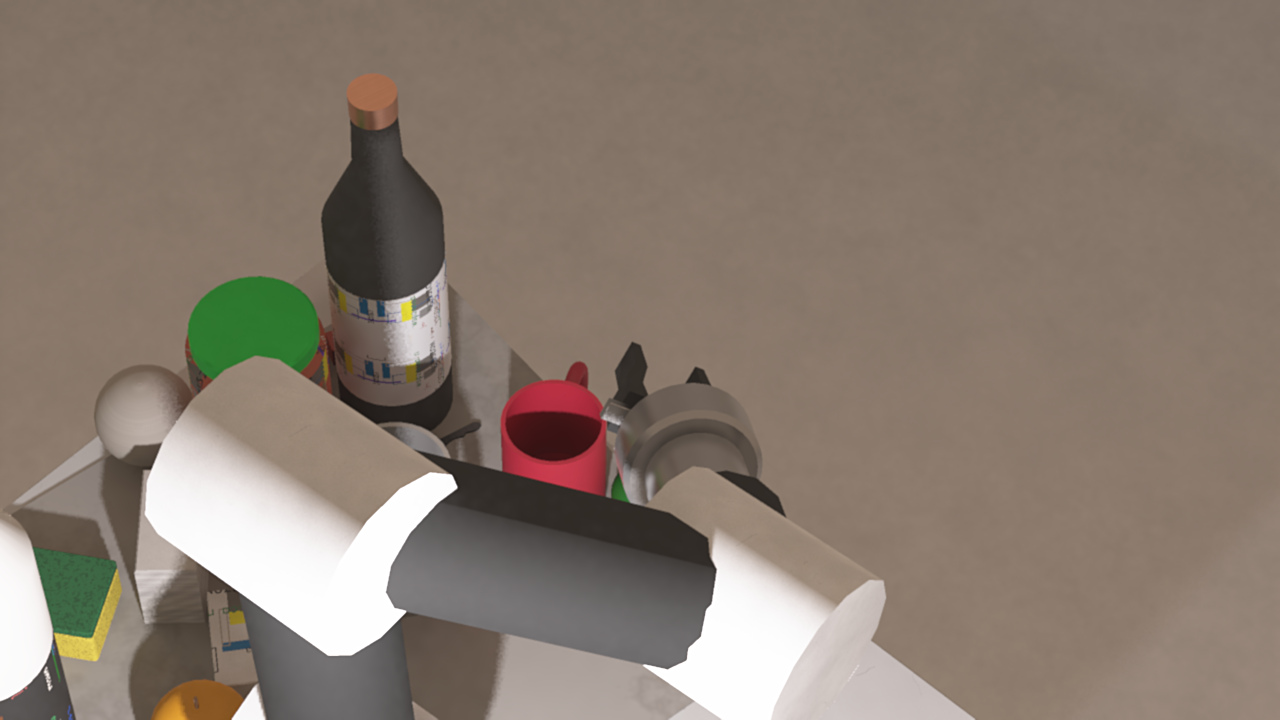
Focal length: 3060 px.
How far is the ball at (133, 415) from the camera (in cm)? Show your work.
Physical span ~ 6.4 cm
Endpoints: (112, 453), (162, 367)
Apparent span = sqrt((162 - 112)**2 + (453 - 367)**2) = 99 px
Depth = focal length * physical span / apparent span = 3060 * 6.4 / 99 = 197.8 cm
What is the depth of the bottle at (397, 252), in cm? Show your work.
Physical span ~ 7.4 cm
Endpoints: (325, 257), (444, 250)
Apparent span = sqrt((444 - 325)**2 + (257 - 250)**2) = 119 px
Depth = focal length * physical span / apparent span = 3060 * 7.4 / 119 = 190.3 cm
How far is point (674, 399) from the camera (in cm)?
170.9
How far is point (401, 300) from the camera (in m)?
1.91
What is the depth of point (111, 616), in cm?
193.6
